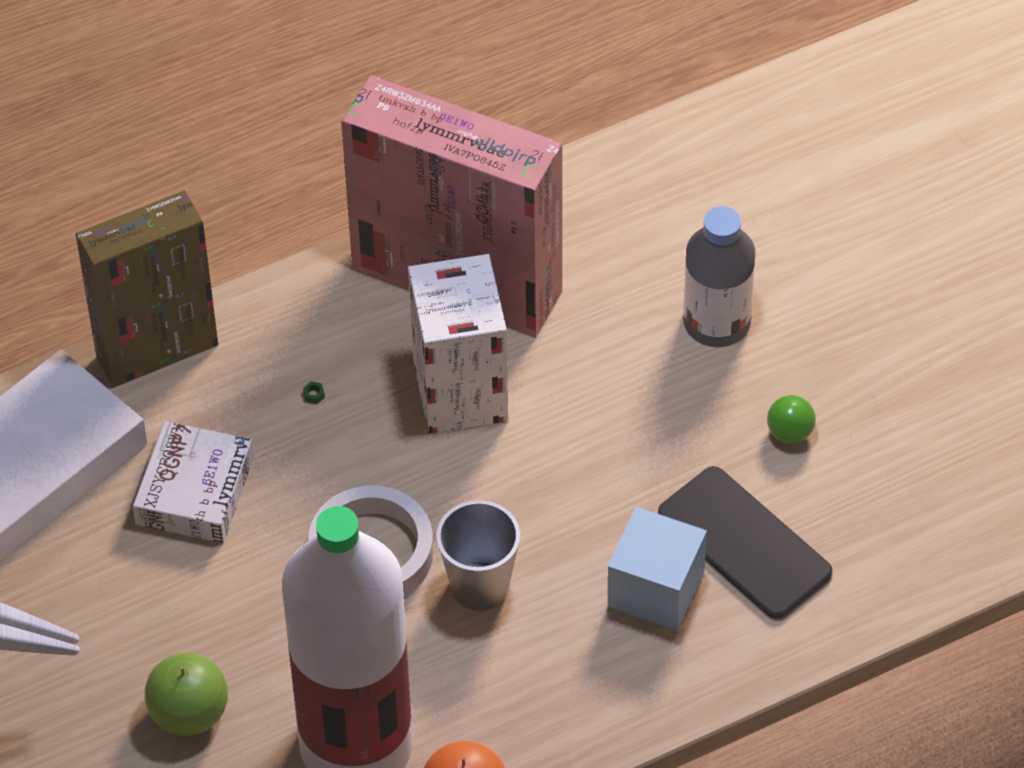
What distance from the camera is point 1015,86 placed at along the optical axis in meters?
3.409

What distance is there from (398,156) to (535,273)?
0.150 m

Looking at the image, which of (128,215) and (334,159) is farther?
(334,159)

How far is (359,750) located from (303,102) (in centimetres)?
155.8

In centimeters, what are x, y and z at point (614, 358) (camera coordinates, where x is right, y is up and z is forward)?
(8.5, 2.1, 324.7)

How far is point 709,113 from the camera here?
3395 millimetres

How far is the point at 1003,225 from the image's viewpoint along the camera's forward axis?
3.322 meters

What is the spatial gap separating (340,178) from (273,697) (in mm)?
1356

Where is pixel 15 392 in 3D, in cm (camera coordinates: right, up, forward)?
(-40.4, -0.7, 319.0)

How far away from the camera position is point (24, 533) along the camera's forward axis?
3.141 metres

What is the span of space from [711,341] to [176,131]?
4.188 feet

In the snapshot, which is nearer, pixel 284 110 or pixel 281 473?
pixel 281 473

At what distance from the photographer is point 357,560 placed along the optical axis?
9.197ft

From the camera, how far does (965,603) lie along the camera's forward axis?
122.31 inches

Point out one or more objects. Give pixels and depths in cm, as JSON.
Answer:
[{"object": "block", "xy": [656, 568], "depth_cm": 305.8}, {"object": "bottle", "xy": [719, 280], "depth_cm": 317.6}]

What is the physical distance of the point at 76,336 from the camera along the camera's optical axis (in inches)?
166.00

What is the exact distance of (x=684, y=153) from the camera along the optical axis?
3370mm

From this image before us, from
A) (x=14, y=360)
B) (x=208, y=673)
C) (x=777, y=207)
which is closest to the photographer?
(x=208, y=673)
